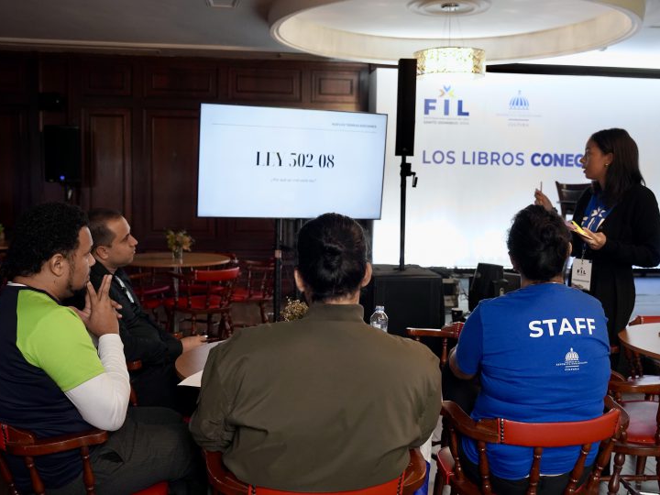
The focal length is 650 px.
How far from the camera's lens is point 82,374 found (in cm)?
173

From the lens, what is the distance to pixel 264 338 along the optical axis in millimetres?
1459

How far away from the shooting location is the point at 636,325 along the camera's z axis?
3314 mm

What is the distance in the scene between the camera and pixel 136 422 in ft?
6.96

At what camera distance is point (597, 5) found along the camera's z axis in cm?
596

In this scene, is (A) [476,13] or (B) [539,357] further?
(A) [476,13]

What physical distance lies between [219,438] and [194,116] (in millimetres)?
7160

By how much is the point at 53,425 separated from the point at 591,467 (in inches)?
63.7

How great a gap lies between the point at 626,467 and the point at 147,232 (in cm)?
640

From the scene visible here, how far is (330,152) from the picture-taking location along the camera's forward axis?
186 inches

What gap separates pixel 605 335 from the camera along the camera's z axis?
6.57ft

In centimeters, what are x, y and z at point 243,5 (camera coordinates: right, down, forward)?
(-83, -232, 618)

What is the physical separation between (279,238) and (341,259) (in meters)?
2.95

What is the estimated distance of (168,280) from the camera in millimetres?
8186

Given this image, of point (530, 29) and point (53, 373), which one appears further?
point (530, 29)

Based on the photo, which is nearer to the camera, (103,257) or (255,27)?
(103,257)

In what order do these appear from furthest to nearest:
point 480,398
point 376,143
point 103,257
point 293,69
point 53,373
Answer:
point 293,69, point 376,143, point 103,257, point 480,398, point 53,373

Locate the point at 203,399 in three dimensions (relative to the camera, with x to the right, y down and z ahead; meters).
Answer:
(-0.30, 0.36, 1.53)

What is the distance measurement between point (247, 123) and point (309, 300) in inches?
122

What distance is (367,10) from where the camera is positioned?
20.9ft

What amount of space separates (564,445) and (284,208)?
3.08m

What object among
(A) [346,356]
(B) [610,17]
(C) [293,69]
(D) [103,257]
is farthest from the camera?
(C) [293,69]

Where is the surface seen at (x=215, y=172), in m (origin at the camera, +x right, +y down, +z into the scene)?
(-0.79, -0.52, 4.48)
